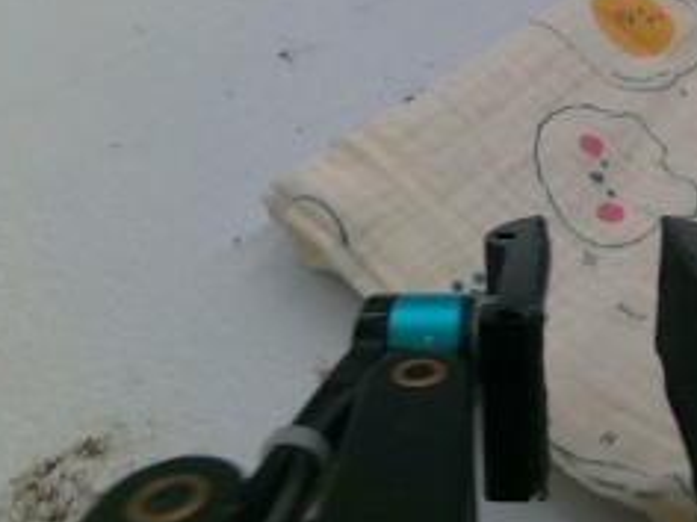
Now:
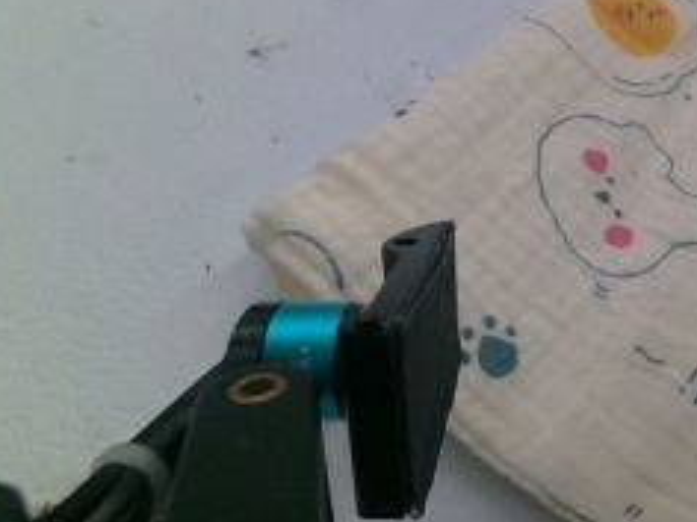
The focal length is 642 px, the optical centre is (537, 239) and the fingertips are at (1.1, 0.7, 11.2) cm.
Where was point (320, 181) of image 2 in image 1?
[331, 154]
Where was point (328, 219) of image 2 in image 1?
[335, 185]
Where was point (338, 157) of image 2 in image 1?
[348, 135]
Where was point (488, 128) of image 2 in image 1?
[490, 113]
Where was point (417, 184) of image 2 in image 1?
[420, 158]
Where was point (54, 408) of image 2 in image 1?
[97, 358]
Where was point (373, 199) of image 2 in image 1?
[377, 168]
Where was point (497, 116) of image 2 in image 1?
[499, 103]
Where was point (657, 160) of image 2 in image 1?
[650, 147]
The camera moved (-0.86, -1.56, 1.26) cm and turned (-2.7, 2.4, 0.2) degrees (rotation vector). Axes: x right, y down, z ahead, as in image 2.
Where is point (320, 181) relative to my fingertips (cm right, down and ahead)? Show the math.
Same point in image 1: (331, 154)
Lens distortion: small
Corrected for the turn = (331, 154) rotated by (2.7, -2.4, -0.2) degrees = (299, 122)
Parallax in y = 122 - 181 = -59 px
Pixels from centre = 122 - 239 = -117 px
Depth = (focal length * move down - pixels from centre * move ahead) / parallax = (642 * (-1.56) - (-117) * 1.26) / (-59) = (-1001.52 - (-147.42)) / (-59) = -854.1 / (-59) = 14.5 cm
Right of the camera = (x - centre x) * depth / focal length = (320 - 537) * 14.5 / 642 = -4.9 cm
Down from the camera = (y - centre y) * depth / focal length = (181 - 239) * 14.5 / 642 = -1.3 cm
From the fingertips = (right, down, depth) - fingertips = (-4.9, -1.3, 14.5) - (1.1, 0.7, 11.2) = (-6.0, -2.0, 3.3) cm
Between the fingers? no
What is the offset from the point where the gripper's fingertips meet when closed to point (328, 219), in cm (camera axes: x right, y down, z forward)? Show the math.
Same point in image 1: (335, 185)
Lens distortion: small
Corrected for the turn = (335, 185) rotated by (2.7, -2.4, -0.2) degrees = (304, 154)
Parallax in y = 154 - 219 = -65 px
Pixels from centre = 154 - 239 = -85 px
Depth = (focal length * move down - pixels from centre * move ahead) / parallax = (642 * (-1.56) - (-85) * 1.26) / (-65) = (-1001.52 - (-107.1)) / (-65) = -894.42 / (-65) = 13.8 cm
Right of the camera = (x - centre x) * depth / focal length = (328 - 537) * 13.8 / 642 = -4.5 cm
Down from the camera = (y - centre y) * depth / focal length = (219 - 239) * 13.8 / 642 = -0.4 cm
From the fingertips = (right, down, depth) - fingertips = (-4.5, -0.4, 13.8) - (1.1, 0.7, 11.2) = (-5.6, -1.1, 2.6) cm
Between the fingers? no
